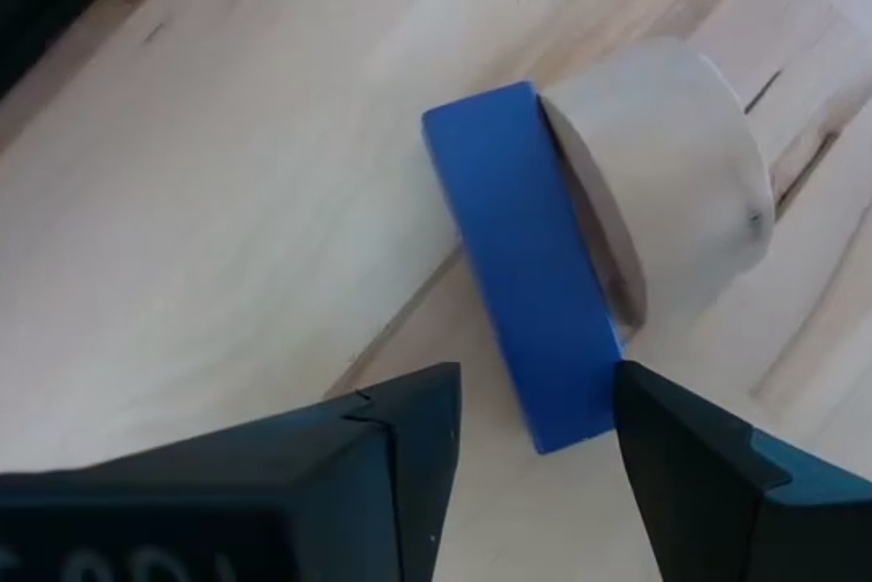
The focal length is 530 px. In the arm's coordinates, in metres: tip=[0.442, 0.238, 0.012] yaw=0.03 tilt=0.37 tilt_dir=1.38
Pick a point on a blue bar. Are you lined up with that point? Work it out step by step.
Blue bar: pixel (525, 265)
Where the gripper would land: (537, 387)
Gap right in the image ~ -0.003 m
Gap up in the image ~ 0.025 m
Image right, in the arm's axes = (cos(yaw), sin(yaw)) = (cos(0.03), sin(0.03)) = (1.000, 0.030)
Image up, in the arm's axes = (-sin(yaw), cos(yaw)) = (-0.030, 1.000)
Move = gap right * image right + gap up * image up = -0.003 * (1.000, 0.030) + 0.025 * (-0.030, 1.000) = (-0.004, 0.025) m
Target = tip + move = (0.442, 0.238) + (-0.004, 0.025) = (0.438, 0.263) m
Length of the move = sqrt((-0.004)**2 + 0.025**2) = 0.025 m
Lined up (within 0.02 m)? 0.025 >= 0.02, so no
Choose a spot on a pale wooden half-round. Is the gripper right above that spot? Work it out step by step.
Pale wooden half-round: pixel (672, 162)
Where the gripper would land: (537, 387)
Gap right in the image ~ 0.022 m
Gap up in the image ~ 0.042 m
Image right, in the arm's axes = (cos(yaw), sin(yaw)) = (cos(0.03), sin(0.03)) = (1.000, 0.030)
Image up, in the arm's axes = (-sin(yaw), cos(yaw)) = (-0.030, 1.000)
Move = gap right * image right + gap up * image up = 0.022 * (1.000, 0.030) + 0.042 * (-0.030, 1.000) = (0.021, 0.043) m
Target = tip + move = (0.442, 0.238) + (0.021, 0.043) = (0.463, 0.281) m
Length of the move = sqrt(0.021**2 + 0.043**2) = 0.048 m
Lined up (within 0.02 m)? 0.048 >= 0.02, so no
